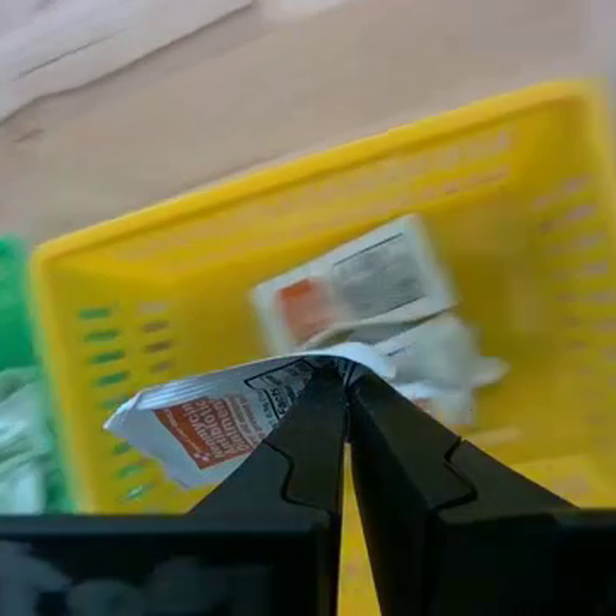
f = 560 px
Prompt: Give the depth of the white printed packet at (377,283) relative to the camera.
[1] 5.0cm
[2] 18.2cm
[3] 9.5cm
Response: 2

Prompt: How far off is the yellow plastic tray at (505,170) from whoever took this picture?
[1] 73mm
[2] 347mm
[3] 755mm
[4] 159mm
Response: 4

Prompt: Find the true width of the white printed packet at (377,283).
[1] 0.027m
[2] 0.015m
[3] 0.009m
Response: 1

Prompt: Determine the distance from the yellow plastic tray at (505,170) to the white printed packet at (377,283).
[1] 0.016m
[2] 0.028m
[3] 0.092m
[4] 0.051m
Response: 4

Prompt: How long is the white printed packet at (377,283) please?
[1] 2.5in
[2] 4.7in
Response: 1

